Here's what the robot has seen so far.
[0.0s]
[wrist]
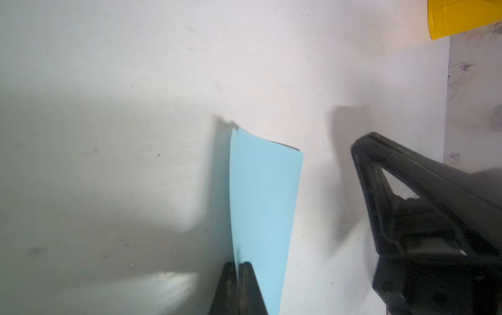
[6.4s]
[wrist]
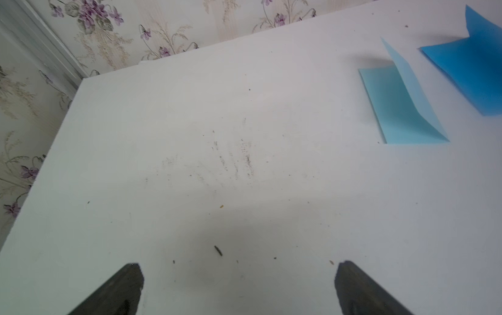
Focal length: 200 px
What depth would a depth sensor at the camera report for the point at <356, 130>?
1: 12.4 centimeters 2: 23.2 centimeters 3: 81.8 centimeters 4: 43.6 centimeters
2: 23.2 centimeters
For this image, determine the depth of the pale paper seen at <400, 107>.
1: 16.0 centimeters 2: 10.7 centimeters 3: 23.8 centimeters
3: 23.8 centimeters
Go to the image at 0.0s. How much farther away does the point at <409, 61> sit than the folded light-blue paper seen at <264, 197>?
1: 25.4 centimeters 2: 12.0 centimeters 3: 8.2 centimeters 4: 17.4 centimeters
4: 17.4 centimeters
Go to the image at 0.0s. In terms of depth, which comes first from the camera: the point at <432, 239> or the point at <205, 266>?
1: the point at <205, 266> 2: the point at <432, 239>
1: the point at <205, 266>
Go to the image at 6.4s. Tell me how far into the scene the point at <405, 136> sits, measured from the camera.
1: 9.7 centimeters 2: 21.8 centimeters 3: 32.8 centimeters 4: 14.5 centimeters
2: 21.8 centimeters
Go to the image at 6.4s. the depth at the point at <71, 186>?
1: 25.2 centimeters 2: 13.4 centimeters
1: 25.2 centimeters
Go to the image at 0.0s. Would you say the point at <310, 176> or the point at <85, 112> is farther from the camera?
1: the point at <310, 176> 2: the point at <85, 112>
1: the point at <310, 176>
